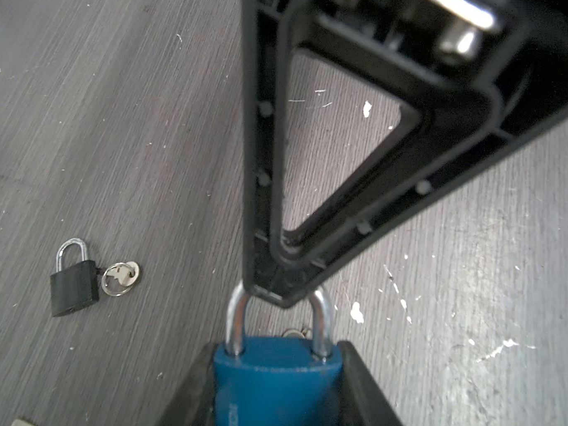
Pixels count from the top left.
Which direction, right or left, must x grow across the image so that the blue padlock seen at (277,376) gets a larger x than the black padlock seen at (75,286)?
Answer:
right
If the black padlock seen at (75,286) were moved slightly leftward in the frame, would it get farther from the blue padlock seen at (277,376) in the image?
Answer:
yes
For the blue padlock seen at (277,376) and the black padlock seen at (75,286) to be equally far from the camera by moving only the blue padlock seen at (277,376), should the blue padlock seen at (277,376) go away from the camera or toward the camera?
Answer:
away from the camera
